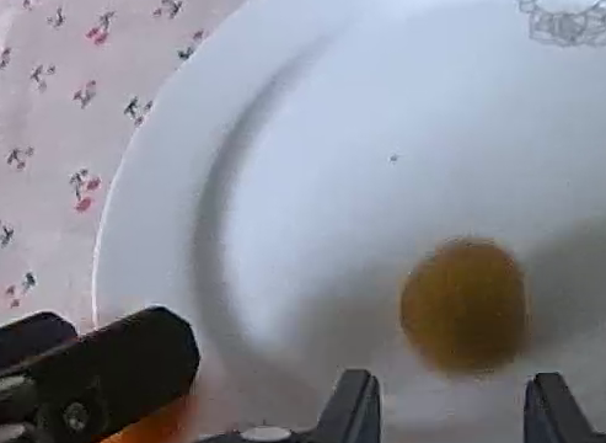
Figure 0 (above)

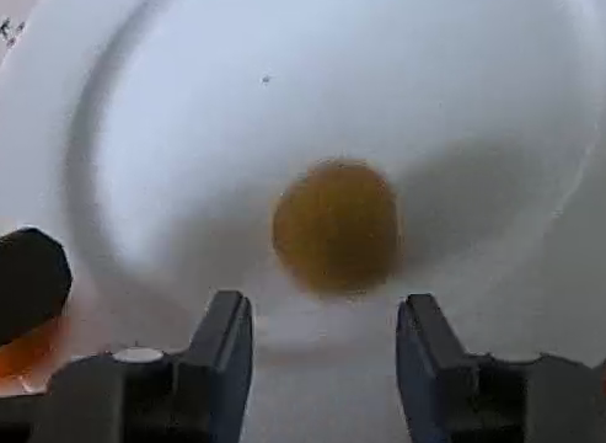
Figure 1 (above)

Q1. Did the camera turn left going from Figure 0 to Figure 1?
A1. No.

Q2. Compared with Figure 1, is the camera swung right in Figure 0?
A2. No.

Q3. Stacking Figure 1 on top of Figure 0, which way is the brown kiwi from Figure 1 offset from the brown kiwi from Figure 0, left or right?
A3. Left.

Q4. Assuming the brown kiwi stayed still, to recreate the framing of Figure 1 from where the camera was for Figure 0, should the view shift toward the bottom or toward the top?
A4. Toward the bottom.

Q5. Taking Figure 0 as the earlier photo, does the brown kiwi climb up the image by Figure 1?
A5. Yes.

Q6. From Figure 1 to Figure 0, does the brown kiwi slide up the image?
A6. No.

